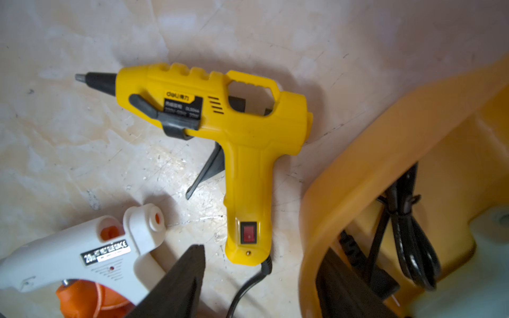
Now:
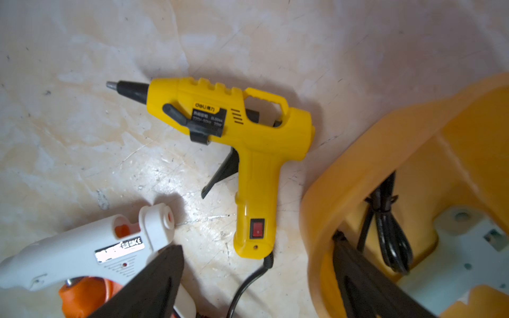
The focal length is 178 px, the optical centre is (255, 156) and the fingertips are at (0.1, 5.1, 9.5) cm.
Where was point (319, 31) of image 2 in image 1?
out of view
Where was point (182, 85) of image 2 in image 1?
[151, 72]
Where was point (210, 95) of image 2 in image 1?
[183, 82]
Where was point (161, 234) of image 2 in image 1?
[148, 237]
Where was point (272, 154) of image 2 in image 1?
[262, 148]
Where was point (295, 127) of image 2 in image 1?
[287, 115]
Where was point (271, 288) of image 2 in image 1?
[272, 295]
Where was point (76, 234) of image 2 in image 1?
[62, 236]
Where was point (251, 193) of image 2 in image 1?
[239, 194]
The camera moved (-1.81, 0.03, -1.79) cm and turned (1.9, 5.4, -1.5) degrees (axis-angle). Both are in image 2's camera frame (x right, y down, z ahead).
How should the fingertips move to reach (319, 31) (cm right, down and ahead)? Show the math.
Match in image 1: out of view, so can't triangulate
Estimated depth ≈ 13.6 cm
Right of the camera ≈ 4.9 cm
Down from the camera ≈ -8.9 cm
From the fingertips = (right, down, depth) − fingertips = (4.9, -8.9, 13.6) − (0.1, 5.1, 9.5) = (4.8, -14.0, 4.1) cm
Between the fingers? no
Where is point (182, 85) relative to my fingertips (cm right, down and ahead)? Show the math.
Match in image 1: (151, 72)
Lens distortion: small
Corrected for the turn = (151, 72) rotated by (-1.9, -5.4, 1.5) degrees = (131, 71)
Shift in x = 131 − 182 = -51 px
Pixels from centre = 131 − 255 = -124 px
Depth = (focal length × move right − pixels from centre × move ahead) / shift = (178 × (-1.81) − (-124) × (-1.79)) / (-51) = (-322.18 − 221.96) / (-51) = -544.14 / (-51) = 10.7 cm
Right of the camera ≈ -4.4 cm
Down from the camera ≈ -4.0 cm
From the fingertips = (right, down, depth) − fingertips = (-4.4, -4.0, 10.7) − (0.1, 5.1, 9.5) = (-4.5, -9.1, 1.2) cm
Between the fingers? no
